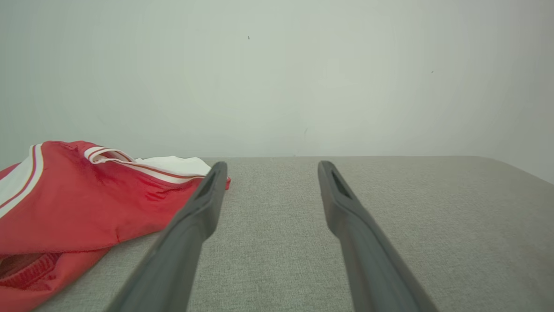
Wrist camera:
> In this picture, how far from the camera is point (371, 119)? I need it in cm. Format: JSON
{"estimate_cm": 73.2}
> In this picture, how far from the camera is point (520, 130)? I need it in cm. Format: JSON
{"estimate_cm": 84.8}
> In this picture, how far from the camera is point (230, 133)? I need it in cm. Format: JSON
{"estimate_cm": 67.8}
